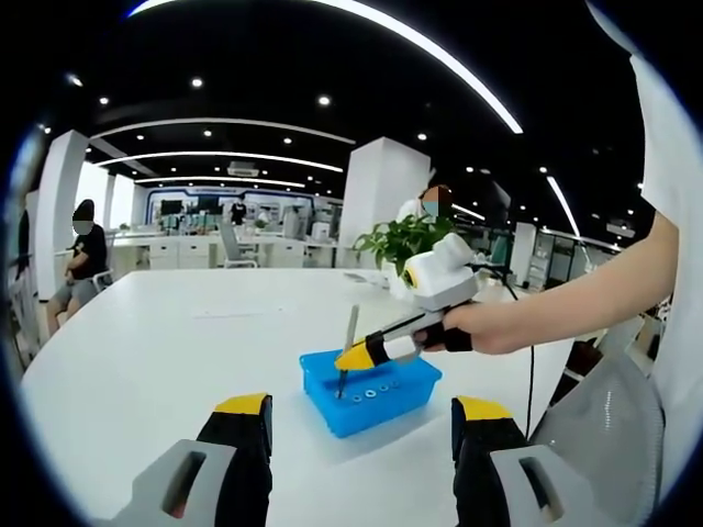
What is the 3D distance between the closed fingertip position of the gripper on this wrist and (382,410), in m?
0.162

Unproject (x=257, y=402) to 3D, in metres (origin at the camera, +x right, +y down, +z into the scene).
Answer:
(-0.050, 0.055, 0.091)

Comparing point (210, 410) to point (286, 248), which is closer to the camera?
point (210, 410)

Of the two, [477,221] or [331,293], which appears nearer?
[331,293]

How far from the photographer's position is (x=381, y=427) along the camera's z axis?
0.254 metres

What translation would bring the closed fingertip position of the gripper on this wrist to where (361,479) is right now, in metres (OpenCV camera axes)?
(-0.006, 0.138, 0.059)

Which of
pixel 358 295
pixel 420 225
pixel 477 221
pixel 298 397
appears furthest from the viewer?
pixel 477 221

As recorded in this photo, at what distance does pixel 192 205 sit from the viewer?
401.7 centimetres

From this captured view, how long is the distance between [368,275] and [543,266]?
5.487 metres

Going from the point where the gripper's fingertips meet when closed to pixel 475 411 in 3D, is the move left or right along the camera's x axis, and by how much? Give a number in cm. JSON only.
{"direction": "right", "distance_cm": 4.6}

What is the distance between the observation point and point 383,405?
0.246 m

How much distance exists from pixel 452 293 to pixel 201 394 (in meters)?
0.350

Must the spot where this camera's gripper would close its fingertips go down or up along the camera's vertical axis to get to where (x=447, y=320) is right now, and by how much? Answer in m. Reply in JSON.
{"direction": "up", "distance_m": 0.022}

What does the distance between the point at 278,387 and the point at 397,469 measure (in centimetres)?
20.4

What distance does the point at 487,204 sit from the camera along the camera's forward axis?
5.824 ft

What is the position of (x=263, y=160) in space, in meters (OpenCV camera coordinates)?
(-2.277, -2.825, 4.317)

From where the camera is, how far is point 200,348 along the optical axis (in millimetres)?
341

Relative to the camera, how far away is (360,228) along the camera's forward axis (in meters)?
3.326

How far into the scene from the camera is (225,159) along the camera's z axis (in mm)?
3997

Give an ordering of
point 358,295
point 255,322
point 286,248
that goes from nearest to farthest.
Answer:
1. point 255,322
2. point 358,295
3. point 286,248

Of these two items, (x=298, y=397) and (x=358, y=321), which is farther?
(x=358, y=321)

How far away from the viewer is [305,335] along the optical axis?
18.90 inches

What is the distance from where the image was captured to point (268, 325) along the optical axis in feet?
1.623

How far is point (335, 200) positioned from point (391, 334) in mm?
5366

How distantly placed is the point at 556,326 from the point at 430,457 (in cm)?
20.5

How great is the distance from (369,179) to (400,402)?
3.336 metres

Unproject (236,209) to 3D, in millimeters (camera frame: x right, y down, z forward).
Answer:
(-2880, -1739, 4469)
